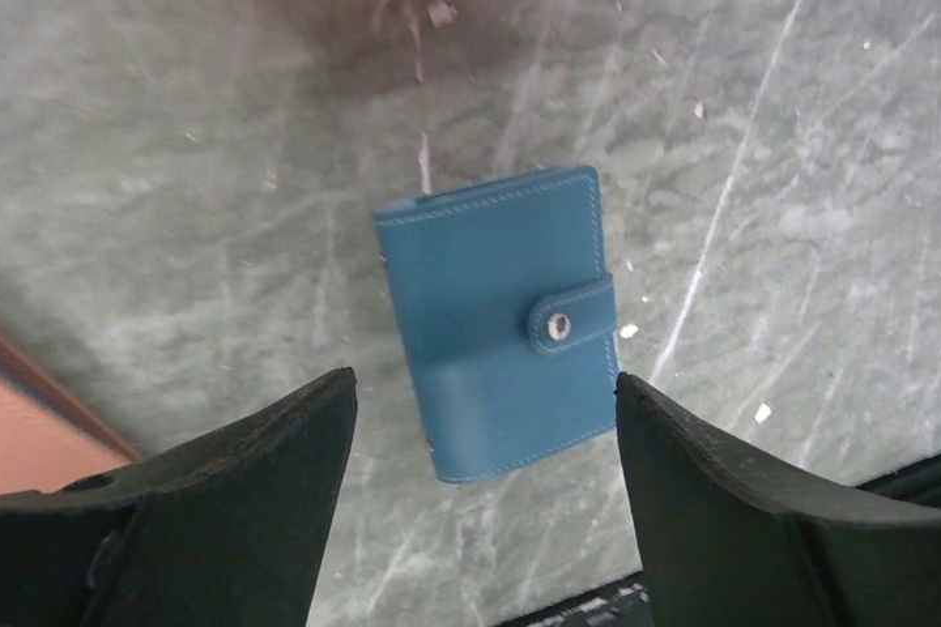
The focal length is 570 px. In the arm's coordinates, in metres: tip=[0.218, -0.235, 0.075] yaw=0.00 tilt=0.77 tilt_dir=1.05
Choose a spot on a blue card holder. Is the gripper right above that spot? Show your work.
Blue card holder: at (490, 244)
Where the gripper would land: (434, 342)
Gap right in the image ~ 0.018 m
Gap up in the image ~ 0.032 m
Image right, in the arm's axes = (cos(yaw), sin(yaw)) = (cos(0.00), sin(0.00)) = (1.000, 0.000)
Image up, in the arm's axes = (-sin(yaw), cos(yaw)) = (0.000, 1.000)
Move = gap right * image right + gap up * image up = 0.018 * (1.000, 0.000) + 0.032 * (0.000, 1.000) = (0.018, 0.032) m
New position = tip + move = (0.218, -0.235) + (0.018, 0.032) = (0.236, -0.203) m
Distance to move = sqrt(0.018**2 + 0.032**2) = 0.037 m
Lined up (within 0.02 m)? 0.037 >= 0.02, so no
